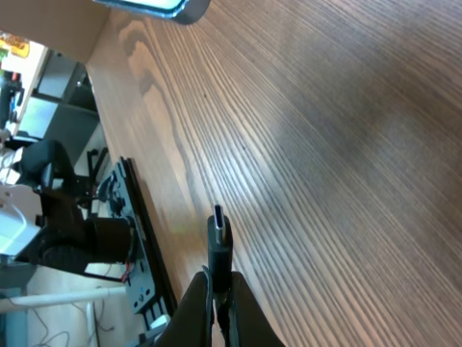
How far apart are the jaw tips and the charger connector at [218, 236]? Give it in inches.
0.7 inches away.

